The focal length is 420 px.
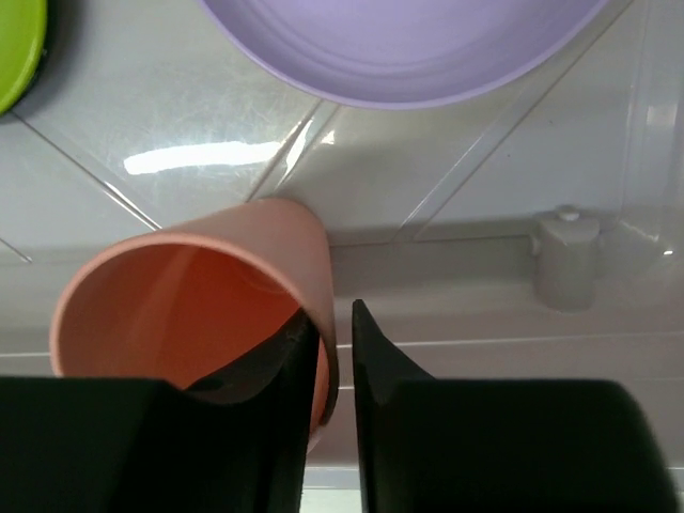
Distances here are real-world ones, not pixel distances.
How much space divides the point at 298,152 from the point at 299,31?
5.8cm

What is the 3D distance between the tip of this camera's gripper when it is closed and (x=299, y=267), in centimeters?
1.9

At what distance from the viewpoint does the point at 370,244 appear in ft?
0.787

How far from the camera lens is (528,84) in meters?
0.204

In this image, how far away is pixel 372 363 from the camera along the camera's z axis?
8.7cm

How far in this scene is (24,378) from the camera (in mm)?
35

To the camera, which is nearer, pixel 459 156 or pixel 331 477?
pixel 331 477

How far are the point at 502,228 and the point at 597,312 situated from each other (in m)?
0.069

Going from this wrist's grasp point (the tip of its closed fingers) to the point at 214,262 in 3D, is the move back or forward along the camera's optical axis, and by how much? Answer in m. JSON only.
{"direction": "forward", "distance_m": 0.067}

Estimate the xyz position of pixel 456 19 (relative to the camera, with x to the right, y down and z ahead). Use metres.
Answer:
(0.048, -0.106, 0.188)

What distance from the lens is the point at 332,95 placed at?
178 mm

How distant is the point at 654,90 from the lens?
19.9cm

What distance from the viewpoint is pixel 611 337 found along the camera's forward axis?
0.685ft

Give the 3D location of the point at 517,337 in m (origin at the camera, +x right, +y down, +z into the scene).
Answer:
(0.087, 0.044, 0.217)

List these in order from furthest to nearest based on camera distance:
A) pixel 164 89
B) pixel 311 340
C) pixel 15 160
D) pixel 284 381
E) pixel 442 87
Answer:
1. pixel 15 160
2. pixel 164 89
3. pixel 442 87
4. pixel 311 340
5. pixel 284 381

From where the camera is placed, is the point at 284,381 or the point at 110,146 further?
the point at 110,146

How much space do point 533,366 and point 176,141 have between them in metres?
0.216

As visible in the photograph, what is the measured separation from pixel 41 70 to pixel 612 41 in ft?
0.916

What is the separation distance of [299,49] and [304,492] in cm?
19.0

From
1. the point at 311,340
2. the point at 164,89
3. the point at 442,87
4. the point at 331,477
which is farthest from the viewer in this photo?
the point at 164,89

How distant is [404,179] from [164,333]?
0.457 feet

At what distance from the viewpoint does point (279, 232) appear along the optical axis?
6.83 inches

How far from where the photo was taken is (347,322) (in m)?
0.256

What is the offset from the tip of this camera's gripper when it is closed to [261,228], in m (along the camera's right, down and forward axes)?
(-0.030, -0.029, 0.019)

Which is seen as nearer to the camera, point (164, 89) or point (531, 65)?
point (531, 65)

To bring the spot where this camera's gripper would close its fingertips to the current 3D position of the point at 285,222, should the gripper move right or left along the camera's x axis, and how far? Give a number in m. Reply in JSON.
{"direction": "left", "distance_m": 0.024}

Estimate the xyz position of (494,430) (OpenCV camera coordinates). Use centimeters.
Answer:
(1.1, 1.3, 3.2)
